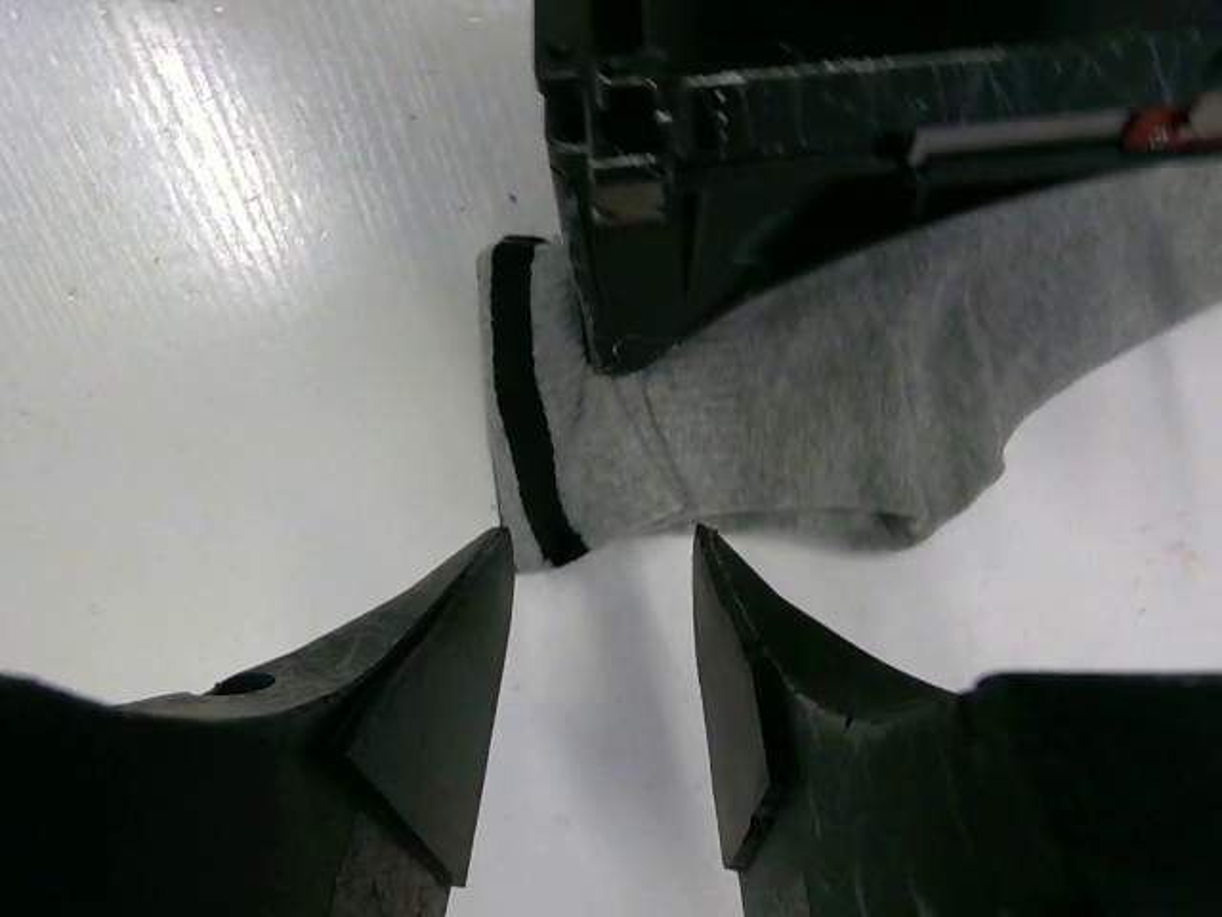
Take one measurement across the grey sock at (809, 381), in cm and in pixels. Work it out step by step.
True size ≈ 19.4 cm
Edge pixels: (490, 417), (1135, 345)
Size in pixels = √((1135 - 490)² + (417 - 345)²) = 649 px
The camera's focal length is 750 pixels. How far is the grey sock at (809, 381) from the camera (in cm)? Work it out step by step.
Depth = focal length · true size / size in pixels = 750 · 19.4 / 649 = 22.4 cm
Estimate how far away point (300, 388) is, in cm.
19.4
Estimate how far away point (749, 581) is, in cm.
11.3
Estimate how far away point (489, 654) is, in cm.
12.8
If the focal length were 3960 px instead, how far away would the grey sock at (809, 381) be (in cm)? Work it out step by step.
Depth = focal length · true size / size in pixels = 3960 · 19.4 / 649 = 118.4 cm
